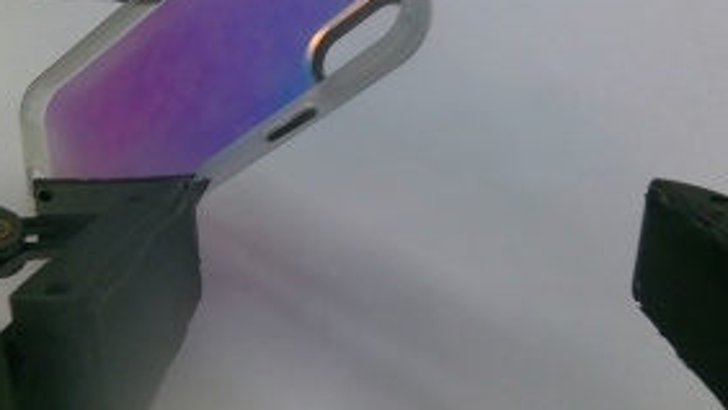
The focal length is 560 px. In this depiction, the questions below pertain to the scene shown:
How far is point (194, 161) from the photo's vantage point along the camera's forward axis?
0.508 ft

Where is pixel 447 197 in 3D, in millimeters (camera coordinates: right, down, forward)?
(36, -4, 243)

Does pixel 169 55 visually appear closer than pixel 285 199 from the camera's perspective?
Yes

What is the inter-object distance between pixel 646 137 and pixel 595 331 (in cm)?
10.4

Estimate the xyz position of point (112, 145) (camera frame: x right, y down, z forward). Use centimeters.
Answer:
(-7.9, -1.9, 17.5)

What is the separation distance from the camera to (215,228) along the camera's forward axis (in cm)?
24.2

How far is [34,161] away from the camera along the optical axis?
7.67 inches

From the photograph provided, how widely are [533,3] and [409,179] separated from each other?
0.15 metres

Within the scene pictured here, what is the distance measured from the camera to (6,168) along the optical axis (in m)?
0.28

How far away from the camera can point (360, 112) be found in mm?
279

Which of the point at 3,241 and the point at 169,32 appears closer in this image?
the point at 3,241

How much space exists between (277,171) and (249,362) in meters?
0.09

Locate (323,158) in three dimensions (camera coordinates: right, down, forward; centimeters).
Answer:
(-1.9, -2.2, 26.2)

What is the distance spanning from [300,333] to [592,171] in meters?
0.14

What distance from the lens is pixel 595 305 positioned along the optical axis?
208 millimetres

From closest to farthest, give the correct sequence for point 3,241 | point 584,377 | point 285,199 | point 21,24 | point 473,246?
point 3,241, point 584,377, point 473,246, point 285,199, point 21,24

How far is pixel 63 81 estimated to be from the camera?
19.4 cm

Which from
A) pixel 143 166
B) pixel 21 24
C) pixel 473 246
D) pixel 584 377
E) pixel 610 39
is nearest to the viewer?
pixel 143 166

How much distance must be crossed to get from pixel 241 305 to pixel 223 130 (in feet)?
0.29

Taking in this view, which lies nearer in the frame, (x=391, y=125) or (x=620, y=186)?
(x=620, y=186)

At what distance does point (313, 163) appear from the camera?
26.0cm

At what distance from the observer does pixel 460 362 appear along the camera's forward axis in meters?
0.20

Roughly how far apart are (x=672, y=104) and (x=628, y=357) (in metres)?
0.14
